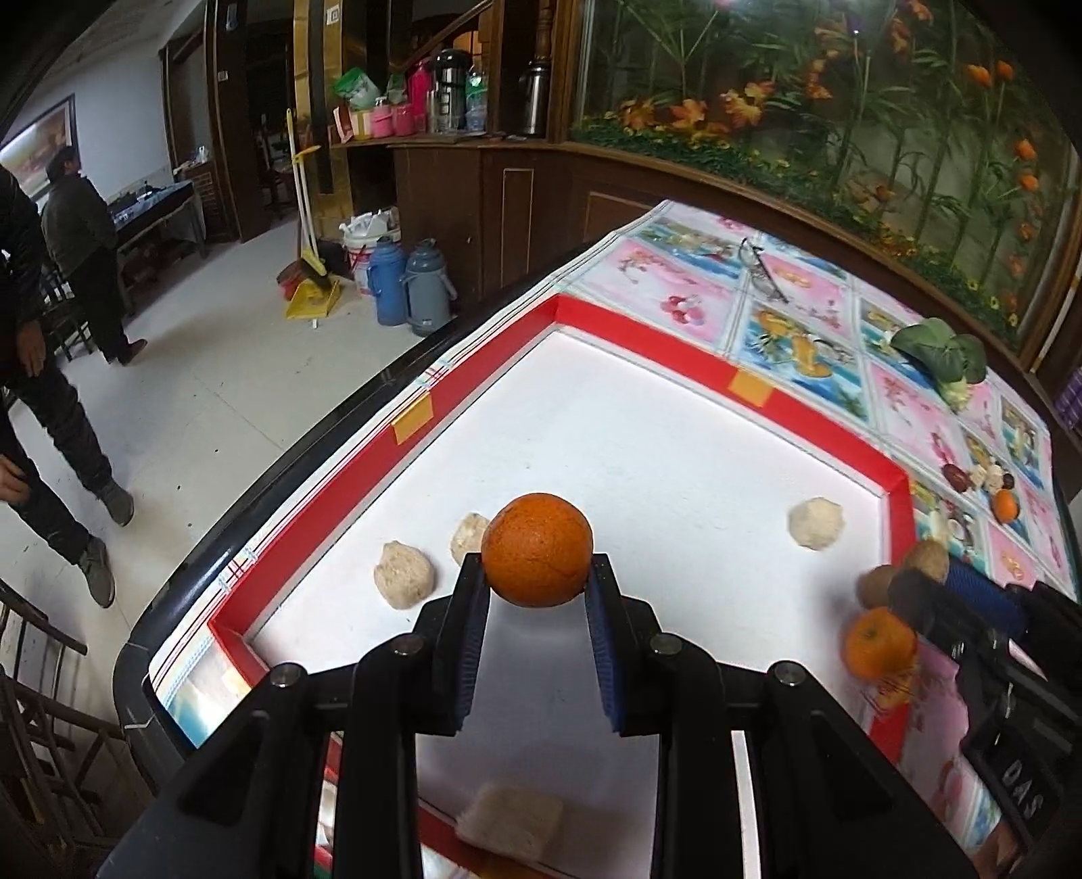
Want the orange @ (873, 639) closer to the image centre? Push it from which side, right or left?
right
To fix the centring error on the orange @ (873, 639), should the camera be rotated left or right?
right
